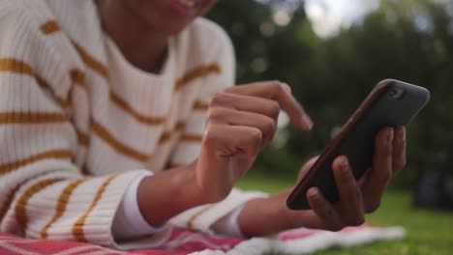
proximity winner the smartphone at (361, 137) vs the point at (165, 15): The smartphone at (361, 137).
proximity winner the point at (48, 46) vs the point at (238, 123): The point at (238, 123).
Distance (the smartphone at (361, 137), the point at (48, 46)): 32 cm.
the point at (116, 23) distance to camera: 96 cm.
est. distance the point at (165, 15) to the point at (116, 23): 7 cm.
